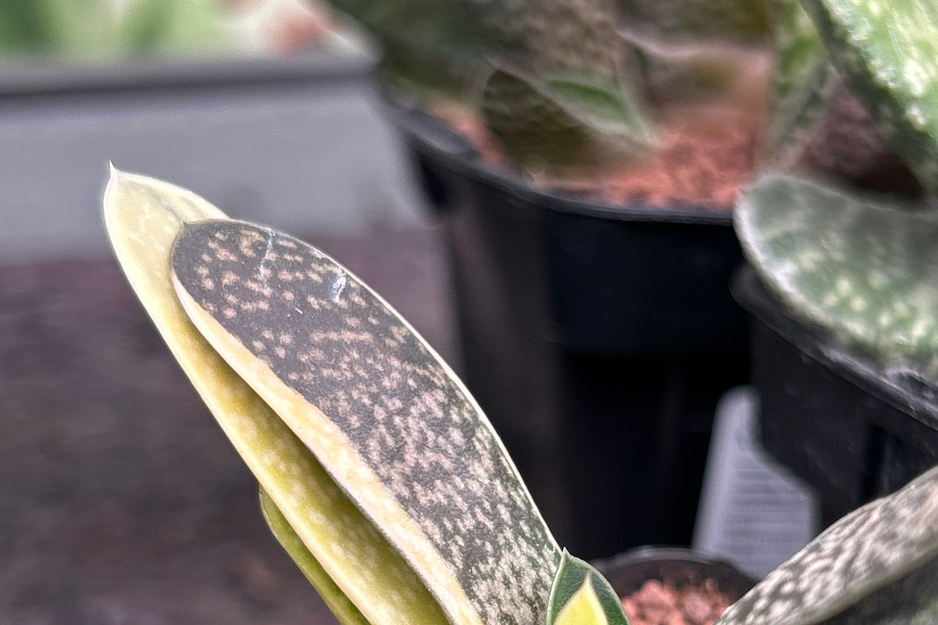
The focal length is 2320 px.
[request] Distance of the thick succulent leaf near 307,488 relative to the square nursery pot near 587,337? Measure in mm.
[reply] 129 mm
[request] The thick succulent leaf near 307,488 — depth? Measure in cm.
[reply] 20.7 cm
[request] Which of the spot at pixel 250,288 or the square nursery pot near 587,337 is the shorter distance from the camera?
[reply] the spot at pixel 250,288
